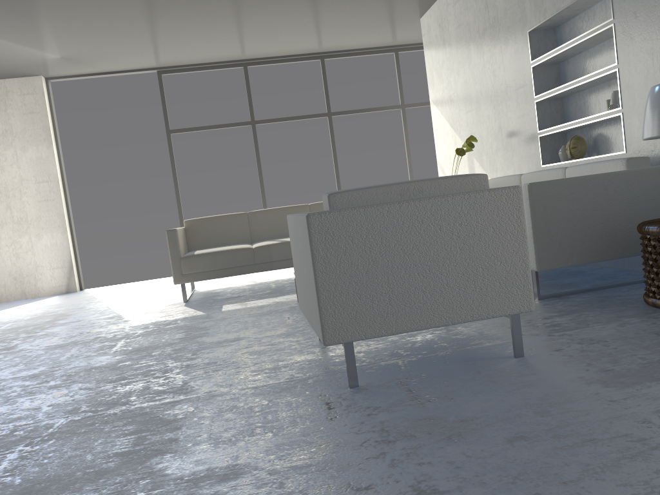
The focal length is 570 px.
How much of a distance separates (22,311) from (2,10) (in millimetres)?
2652

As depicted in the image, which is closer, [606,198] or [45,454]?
[45,454]

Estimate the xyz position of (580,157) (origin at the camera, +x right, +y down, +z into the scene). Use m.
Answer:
(1.72, -0.62, 3.93)

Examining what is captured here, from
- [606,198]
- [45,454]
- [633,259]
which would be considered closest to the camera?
[45,454]

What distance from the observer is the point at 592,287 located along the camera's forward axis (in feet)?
9.64

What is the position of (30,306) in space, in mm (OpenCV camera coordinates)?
(-3023, 596, 5772)

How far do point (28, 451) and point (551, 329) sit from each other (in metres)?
1.92

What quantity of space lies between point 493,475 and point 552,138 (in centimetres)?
350

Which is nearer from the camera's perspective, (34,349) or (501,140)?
(34,349)

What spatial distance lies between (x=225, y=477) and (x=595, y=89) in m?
3.56

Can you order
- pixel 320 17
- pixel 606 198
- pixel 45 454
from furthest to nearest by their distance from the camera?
pixel 320 17 > pixel 606 198 > pixel 45 454

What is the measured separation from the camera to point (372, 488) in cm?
122

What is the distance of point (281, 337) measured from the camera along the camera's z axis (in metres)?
2.81

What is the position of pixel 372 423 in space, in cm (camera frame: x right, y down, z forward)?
(12, 49, 157)

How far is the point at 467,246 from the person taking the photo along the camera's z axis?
6.30 feet

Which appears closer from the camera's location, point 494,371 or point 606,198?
point 494,371

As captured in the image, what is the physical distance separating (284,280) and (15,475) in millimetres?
3609

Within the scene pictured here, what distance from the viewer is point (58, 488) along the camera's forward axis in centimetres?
143

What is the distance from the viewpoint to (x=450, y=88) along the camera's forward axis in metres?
5.69

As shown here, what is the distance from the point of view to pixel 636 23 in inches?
121

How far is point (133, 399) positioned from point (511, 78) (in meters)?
3.71

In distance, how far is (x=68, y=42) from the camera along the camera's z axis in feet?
18.1

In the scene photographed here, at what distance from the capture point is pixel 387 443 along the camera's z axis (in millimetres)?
1436
